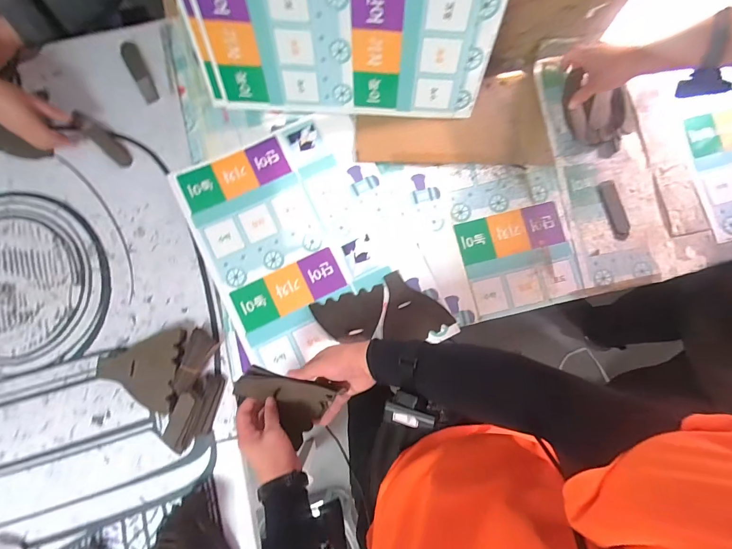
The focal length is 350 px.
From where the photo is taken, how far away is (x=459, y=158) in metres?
0.74

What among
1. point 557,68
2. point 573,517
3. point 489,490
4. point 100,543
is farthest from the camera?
point 557,68

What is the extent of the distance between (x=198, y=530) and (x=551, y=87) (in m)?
1.12

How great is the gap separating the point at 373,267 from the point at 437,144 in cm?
30.1

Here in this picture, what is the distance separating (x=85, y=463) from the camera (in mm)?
672

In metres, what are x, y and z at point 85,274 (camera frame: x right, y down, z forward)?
(-0.557, 0.000, 0.697)

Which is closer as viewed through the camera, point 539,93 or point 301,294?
point 301,294

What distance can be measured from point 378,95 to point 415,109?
0.08m

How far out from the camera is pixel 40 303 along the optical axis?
0.70 metres

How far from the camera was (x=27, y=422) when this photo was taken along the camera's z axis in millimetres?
670

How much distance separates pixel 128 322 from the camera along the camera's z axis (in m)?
0.69

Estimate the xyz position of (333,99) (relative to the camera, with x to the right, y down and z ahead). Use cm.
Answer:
(-6.7, -35.6, 71.3)

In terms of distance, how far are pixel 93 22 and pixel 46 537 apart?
1081 mm

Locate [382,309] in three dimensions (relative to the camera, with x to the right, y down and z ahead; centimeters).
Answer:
(3.2, 7.0, 69.1)

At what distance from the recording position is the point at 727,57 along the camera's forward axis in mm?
575

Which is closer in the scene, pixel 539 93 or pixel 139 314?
pixel 139 314

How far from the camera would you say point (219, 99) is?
72.6cm

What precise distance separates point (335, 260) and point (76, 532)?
0.71 metres

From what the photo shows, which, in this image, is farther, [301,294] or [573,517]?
[301,294]

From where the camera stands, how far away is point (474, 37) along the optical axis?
0.60m

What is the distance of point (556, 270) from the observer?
71.5cm

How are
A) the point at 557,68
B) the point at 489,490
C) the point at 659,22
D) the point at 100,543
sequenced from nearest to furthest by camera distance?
1. the point at 489,490
2. the point at 100,543
3. the point at 557,68
4. the point at 659,22

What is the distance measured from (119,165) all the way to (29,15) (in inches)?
14.06
